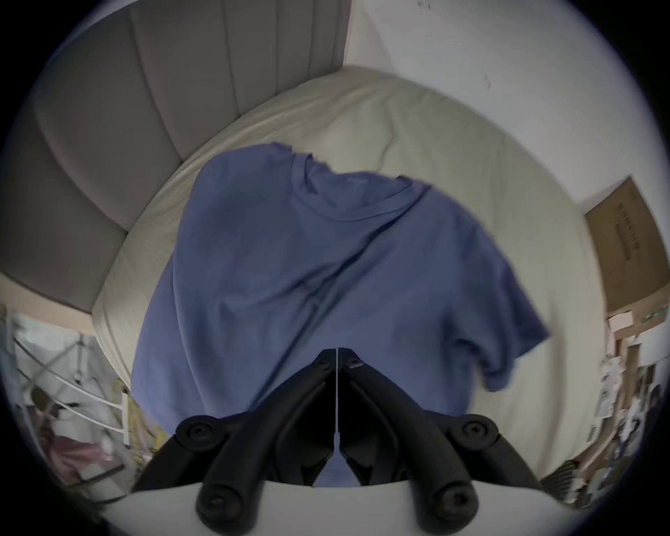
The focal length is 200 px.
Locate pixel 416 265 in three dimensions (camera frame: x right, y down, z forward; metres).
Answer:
(0.087, -0.004, 0.200)

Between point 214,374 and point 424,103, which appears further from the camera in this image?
point 424,103

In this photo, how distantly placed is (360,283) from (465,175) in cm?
29.1

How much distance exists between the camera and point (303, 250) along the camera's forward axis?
0.647 feet

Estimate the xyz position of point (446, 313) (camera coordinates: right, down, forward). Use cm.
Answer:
(11.8, 4.7, 18.6)

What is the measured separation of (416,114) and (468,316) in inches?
17.34

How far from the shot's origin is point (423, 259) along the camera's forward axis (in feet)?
0.665

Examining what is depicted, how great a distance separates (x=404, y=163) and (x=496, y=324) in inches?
10.25

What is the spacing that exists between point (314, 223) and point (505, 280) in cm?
25.4

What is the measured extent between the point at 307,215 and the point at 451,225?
17.7 cm

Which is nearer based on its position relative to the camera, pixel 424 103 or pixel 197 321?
pixel 197 321

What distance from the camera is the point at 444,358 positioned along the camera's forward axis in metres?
0.173

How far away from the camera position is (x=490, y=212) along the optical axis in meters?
0.257

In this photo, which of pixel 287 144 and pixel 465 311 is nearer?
pixel 465 311

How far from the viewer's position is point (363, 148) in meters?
0.271

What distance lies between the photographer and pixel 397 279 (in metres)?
0.194

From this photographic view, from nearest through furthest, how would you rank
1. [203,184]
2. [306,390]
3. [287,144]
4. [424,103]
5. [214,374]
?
[306,390], [214,374], [203,184], [287,144], [424,103]

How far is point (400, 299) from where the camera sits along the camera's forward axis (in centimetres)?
18.6

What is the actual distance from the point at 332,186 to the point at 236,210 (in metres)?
0.118

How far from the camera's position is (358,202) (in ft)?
0.711

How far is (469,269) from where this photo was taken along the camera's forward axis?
0.201 meters

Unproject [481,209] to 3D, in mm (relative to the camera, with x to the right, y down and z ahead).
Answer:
(237, -96, 255)

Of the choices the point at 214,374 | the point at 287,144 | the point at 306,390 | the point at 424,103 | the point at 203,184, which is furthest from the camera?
the point at 424,103
